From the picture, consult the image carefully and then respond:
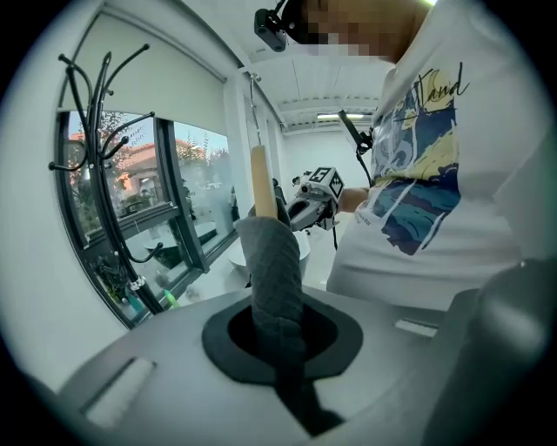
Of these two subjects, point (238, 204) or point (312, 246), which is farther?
point (312, 246)

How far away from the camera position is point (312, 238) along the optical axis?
2338 millimetres

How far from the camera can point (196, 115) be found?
90.4 cm

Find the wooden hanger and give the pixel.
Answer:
[261, 180]

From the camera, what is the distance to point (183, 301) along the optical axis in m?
0.776

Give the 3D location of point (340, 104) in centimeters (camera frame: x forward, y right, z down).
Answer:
(236.6, 148.1, -276.9)

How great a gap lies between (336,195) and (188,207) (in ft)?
3.520

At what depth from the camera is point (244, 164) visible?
1.499 m

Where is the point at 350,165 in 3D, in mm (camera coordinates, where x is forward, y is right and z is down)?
(3831, 2348, -1786)

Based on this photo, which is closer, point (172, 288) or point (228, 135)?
point (172, 288)

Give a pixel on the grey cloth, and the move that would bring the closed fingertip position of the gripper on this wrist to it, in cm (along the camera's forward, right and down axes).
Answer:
(271, 270), offset (-3.9, -1.2, -2.5)

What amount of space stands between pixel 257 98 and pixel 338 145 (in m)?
2.894

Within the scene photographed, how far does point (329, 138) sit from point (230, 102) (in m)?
3.462

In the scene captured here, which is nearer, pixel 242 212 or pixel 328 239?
pixel 242 212

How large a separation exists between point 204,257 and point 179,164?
86.2 centimetres

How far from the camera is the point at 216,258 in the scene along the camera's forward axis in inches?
50.20

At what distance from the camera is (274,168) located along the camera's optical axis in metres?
3.205

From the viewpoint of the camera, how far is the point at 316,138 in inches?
144.98

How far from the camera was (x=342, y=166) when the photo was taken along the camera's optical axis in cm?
389.0
